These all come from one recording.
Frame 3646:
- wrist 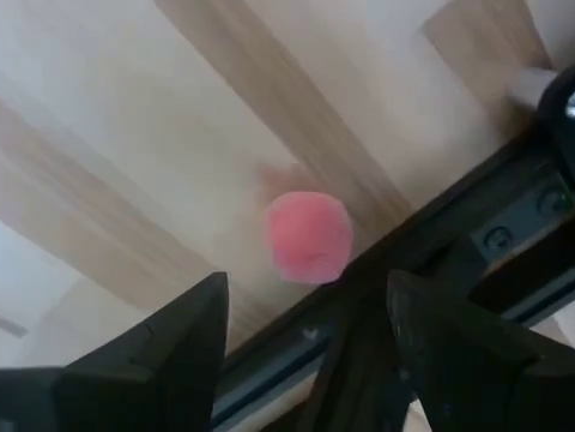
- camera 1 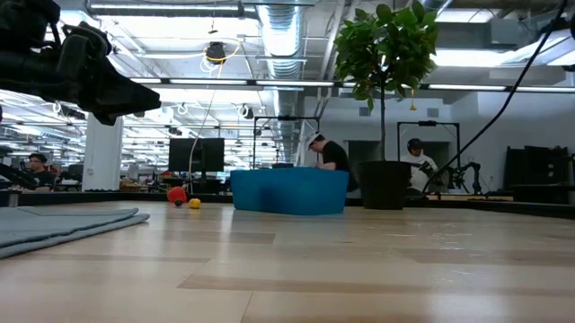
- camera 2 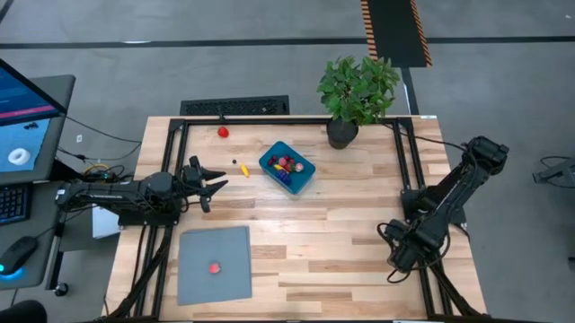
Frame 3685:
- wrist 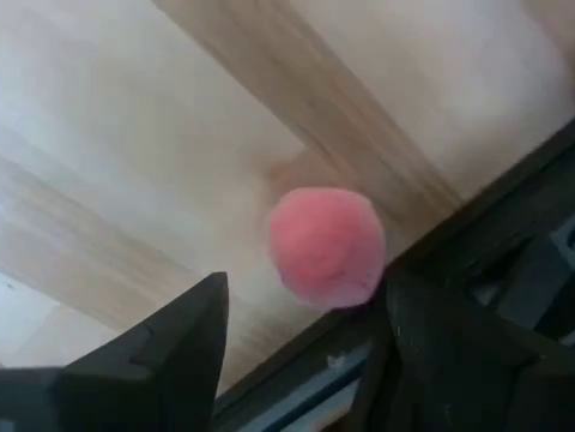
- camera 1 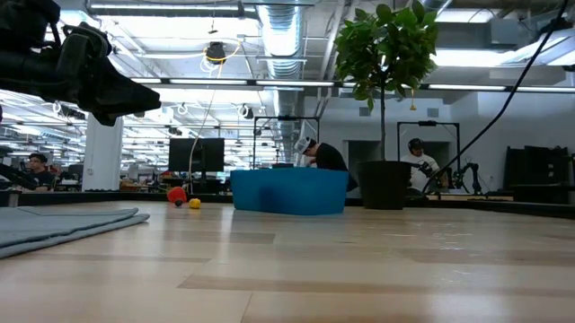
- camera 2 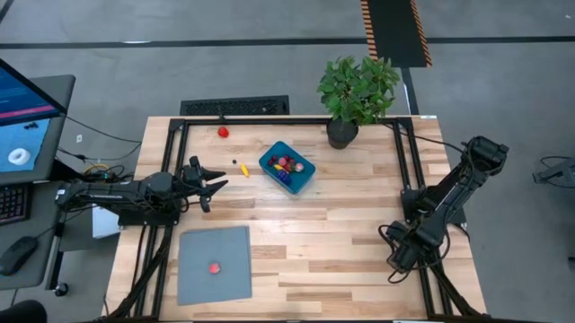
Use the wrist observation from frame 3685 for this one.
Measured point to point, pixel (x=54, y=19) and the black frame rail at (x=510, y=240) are 5 inches apart.
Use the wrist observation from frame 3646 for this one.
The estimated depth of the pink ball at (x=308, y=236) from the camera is 5 inches.
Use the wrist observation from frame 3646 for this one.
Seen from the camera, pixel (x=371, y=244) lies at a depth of 6 inches.
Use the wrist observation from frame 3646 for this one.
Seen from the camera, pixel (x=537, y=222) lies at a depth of 5 inches.
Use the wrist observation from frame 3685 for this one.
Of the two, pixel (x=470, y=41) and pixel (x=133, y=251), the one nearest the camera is pixel (x=470, y=41).
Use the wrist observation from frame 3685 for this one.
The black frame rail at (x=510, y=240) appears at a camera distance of 4 inches.
